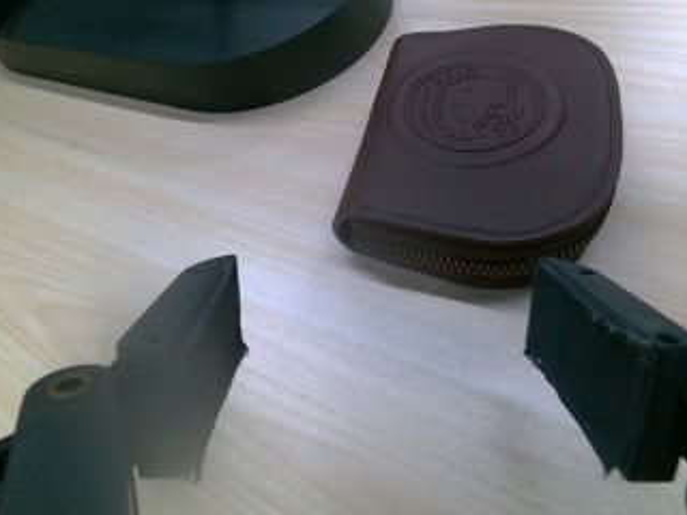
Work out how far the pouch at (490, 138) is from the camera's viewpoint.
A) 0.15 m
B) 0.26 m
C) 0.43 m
A
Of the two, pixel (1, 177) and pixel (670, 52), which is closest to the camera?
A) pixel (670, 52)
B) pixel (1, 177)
A
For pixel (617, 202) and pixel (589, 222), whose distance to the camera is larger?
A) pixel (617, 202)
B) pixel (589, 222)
A
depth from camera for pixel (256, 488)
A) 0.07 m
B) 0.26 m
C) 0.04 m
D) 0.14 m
D
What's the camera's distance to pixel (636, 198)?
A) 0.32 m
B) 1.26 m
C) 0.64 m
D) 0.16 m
D
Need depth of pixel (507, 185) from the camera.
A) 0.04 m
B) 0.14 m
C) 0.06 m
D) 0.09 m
B
